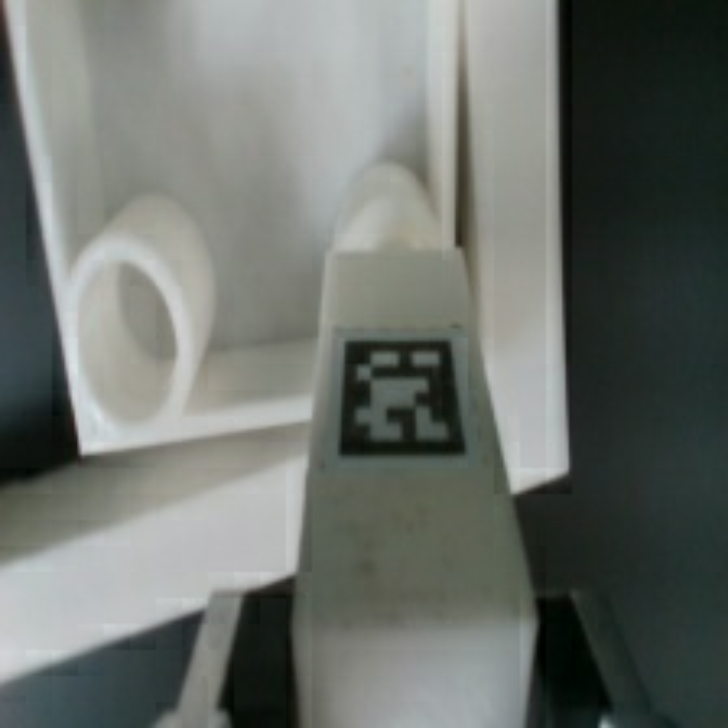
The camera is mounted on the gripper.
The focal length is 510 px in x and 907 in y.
Prompt: which one closer to camera, point (x=645, y=433) or point (x=225, y=206)?
[A] point (x=225, y=206)
[B] point (x=645, y=433)
Response: [A] point (x=225, y=206)

Prompt: What distance is there between point (x=290, y=401) and point (x=645, y=433)?
[A] 4.8 in
[B] 2.7 in
Response: [A] 4.8 in

Prompt: Point (x=570, y=235) closer than 10 in to the lens?
[A] Yes
[B] No
Response: [A] Yes

Prompt: Please report the distance between the lens and point (x=4, y=609).
[A] 2.8 in
[B] 5.8 in
Response: [B] 5.8 in

Prompt: Work out how far point (x=290, y=401) is from the camera's viewpoint.
[A] 5.8 in
[B] 11.7 in
Response: [A] 5.8 in

Prompt: If I'm looking through this camera, how far away is point (x=277, y=316)?
[A] 6.3 in
[B] 12.3 in
Response: [A] 6.3 in

Prompt: What is the true 3D distance from point (x=4, y=609) to point (x=225, y=206)?
[A] 1.7 in
[B] 0.4 in
[C] 0.8 in
[D] 3.6 in
Response: [D] 3.6 in

